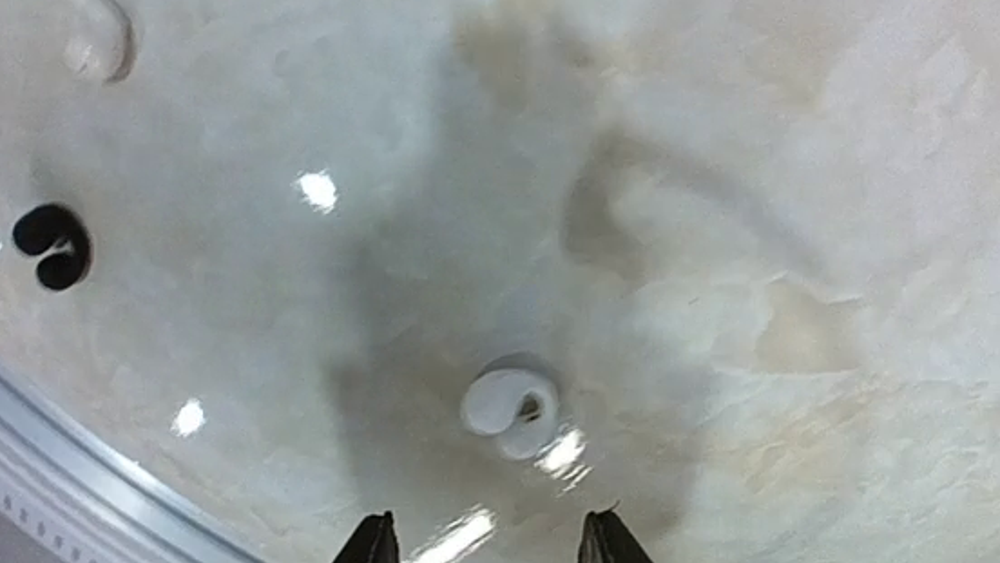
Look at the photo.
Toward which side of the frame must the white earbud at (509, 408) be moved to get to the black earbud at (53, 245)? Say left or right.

left

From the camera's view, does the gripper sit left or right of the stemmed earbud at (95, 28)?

right

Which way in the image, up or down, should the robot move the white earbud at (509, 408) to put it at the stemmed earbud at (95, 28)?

up

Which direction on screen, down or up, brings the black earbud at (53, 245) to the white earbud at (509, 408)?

down

